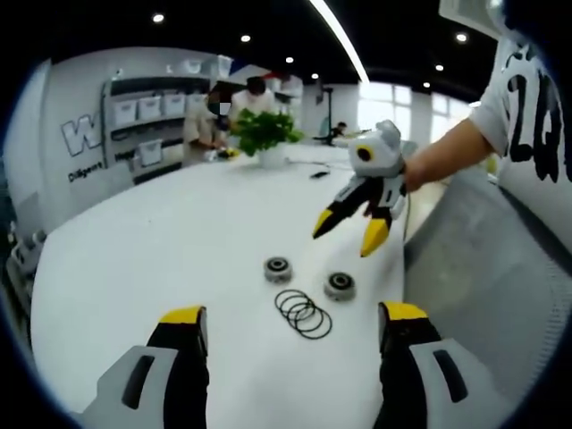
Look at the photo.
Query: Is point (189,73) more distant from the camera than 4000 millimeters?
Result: Nope
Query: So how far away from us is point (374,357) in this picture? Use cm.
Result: Estimated at 15.1 centimeters.
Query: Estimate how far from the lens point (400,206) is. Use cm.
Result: Close to 22.3 centimeters.
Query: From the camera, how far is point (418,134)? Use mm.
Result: It's 3402 millimeters away.
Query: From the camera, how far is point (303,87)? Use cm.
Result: It's roughly 386.8 centimeters from the lens.
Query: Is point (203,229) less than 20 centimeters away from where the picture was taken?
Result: Nope
